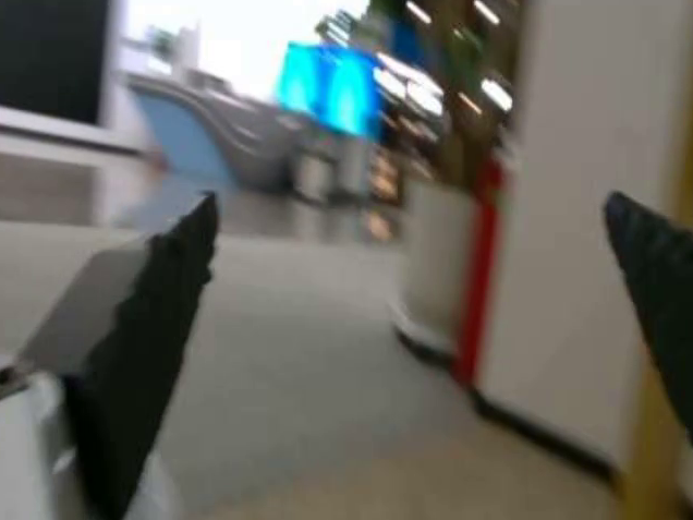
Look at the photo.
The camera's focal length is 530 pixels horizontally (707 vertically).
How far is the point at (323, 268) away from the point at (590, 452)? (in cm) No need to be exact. 173 cm
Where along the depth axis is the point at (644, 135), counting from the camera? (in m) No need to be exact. 1.25 m
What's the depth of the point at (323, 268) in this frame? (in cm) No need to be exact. 284 cm
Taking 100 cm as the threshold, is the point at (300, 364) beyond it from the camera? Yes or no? yes
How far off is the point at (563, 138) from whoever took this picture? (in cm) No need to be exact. 139 cm
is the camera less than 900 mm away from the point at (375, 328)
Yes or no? no
